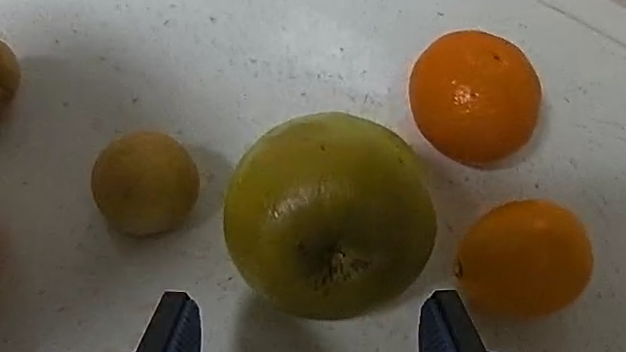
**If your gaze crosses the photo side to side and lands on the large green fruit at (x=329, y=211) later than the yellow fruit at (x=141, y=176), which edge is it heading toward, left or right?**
right

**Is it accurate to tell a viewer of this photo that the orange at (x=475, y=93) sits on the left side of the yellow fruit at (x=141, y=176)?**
no

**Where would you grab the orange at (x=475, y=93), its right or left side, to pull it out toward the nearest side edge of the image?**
right

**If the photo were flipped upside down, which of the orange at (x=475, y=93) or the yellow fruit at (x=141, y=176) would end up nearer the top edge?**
the yellow fruit

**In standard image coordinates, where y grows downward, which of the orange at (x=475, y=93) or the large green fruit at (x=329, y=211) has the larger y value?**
the large green fruit

